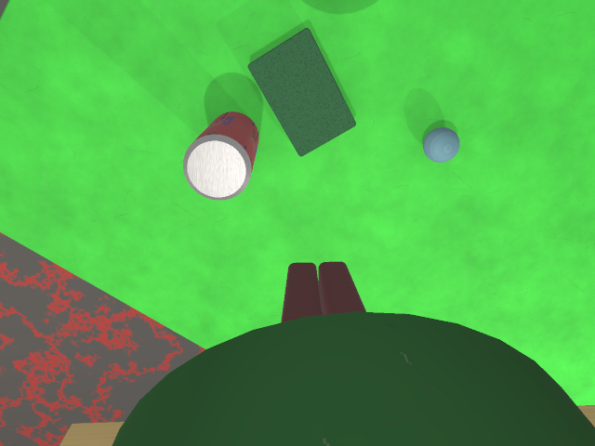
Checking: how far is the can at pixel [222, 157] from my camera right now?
29.6 centimeters.
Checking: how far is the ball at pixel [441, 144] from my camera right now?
40.0 centimeters.
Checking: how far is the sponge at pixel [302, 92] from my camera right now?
38.3 centimeters.
